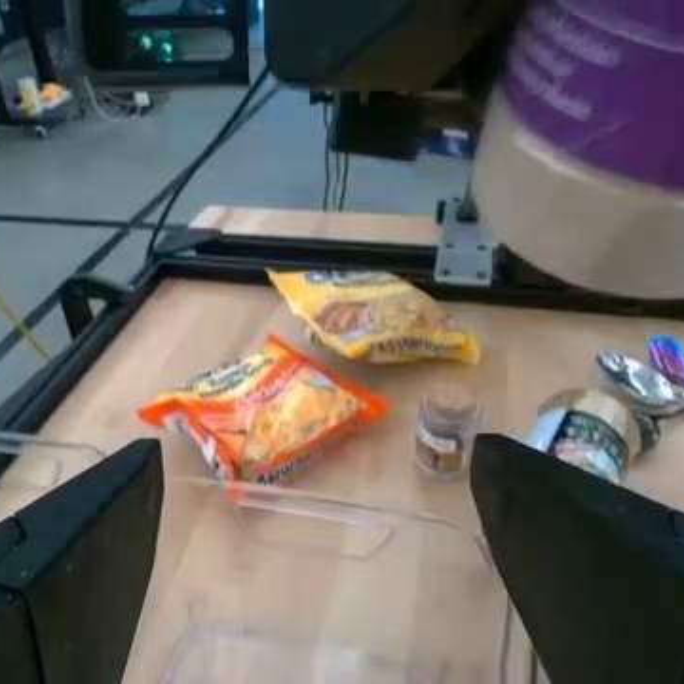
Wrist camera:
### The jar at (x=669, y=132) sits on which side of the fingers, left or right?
Right, I think.

